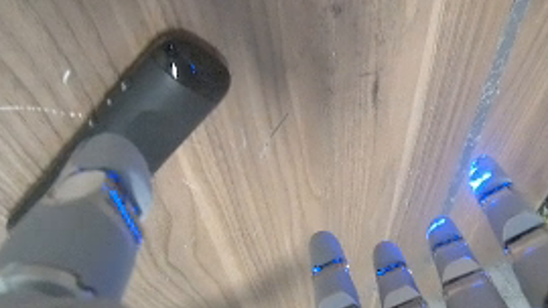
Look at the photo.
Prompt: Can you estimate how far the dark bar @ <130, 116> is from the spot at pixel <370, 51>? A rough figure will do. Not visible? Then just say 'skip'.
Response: 15 centimetres

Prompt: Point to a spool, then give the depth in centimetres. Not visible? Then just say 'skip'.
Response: skip

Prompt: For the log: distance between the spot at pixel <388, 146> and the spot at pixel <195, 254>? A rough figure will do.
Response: 18 centimetres

